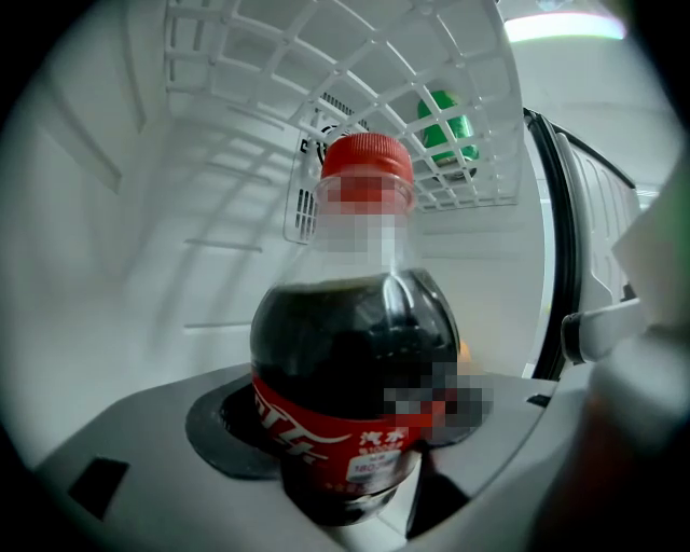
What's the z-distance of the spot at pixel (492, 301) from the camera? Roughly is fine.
Along the camera's viewing axis, the spot at pixel (492, 301) is 182 millimetres out.

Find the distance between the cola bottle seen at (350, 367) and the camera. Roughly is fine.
From where the picture was taken, the cola bottle seen at (350, 367) is about 67 millimetres away.

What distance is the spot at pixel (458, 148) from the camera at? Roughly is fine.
From where the picture was taken, the spot at pixel (458, 148) is about 103 millimetres away.

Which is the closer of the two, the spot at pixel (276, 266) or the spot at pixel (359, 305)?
Of the spot at pixel (276, 266) and the spot at pixel (359, 305), nearest the camera position is the spot at pixel (359, 305).

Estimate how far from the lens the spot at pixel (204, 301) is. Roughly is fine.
The depth of the spot at pixel (204, 301) is 95 millimetres.

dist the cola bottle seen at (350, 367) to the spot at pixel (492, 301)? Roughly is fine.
The vector from the cola bottle seen at (350, 367) to the spot at pixel (492, 301) has a length of 235 millimetres.

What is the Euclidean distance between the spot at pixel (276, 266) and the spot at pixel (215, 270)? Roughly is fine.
The distance separating the spot at pixel (276, 266) and the spot at pixel (215, 270) is roughly 49 millimetres.

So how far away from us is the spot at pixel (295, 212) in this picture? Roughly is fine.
The spot at pixel (295, 212) is at a depth of 139 millimetres.

